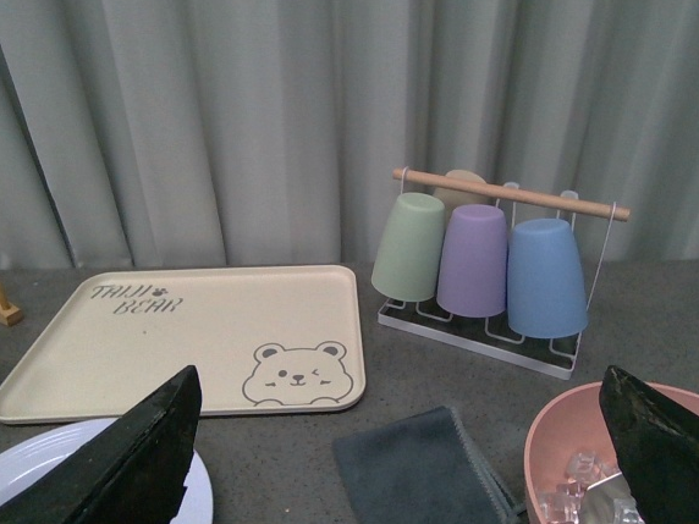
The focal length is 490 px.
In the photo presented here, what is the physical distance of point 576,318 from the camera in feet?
1.58

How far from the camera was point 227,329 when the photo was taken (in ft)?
1.98

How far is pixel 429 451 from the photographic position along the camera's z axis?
0.43m

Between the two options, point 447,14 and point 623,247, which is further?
point 623,247

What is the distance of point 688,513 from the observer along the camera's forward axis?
77 mm

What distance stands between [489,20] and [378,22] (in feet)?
0.45

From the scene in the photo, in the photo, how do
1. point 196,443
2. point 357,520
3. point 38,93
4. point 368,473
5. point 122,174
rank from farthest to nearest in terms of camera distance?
point 122,174, point 38,93, point 196,443, point 368,473, point 357,520

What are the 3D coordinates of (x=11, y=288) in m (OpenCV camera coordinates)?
(-0.491, 0.039, 0.700)

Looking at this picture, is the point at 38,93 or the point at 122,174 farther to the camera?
the point at 122,174

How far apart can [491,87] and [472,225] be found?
24.4 cm

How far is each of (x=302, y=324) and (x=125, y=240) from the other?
0.33 m

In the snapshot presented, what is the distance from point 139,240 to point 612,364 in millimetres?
660

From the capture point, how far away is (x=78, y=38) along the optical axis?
60.0cm

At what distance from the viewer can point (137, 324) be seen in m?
0.62

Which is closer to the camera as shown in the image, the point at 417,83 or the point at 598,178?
the point at 417,83

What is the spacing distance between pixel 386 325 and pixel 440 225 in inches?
5.99

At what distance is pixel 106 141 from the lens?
66.3 cm

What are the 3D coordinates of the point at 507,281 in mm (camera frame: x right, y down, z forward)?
(167, 21, 513)

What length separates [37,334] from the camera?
23.90 inches

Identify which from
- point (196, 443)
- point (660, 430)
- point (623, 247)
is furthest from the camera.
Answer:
point (623, 247)

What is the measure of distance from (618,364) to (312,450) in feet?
1.16

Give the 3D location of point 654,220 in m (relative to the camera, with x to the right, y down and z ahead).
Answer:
(0.469, -0.064, 0.743)

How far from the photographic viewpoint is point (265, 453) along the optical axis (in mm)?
440
